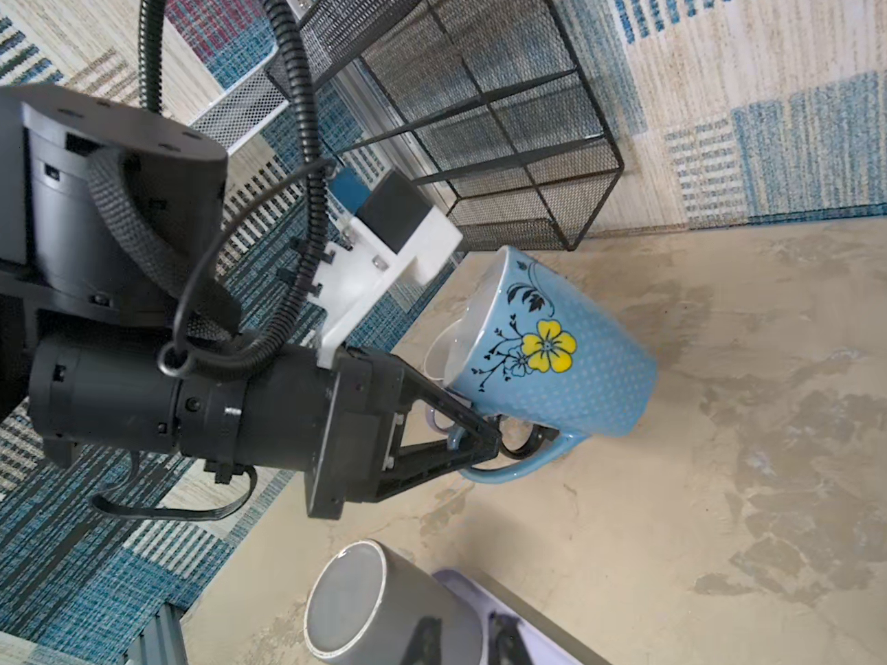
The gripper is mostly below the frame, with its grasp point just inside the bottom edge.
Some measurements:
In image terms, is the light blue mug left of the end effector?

No

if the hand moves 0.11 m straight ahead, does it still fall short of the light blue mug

Yes

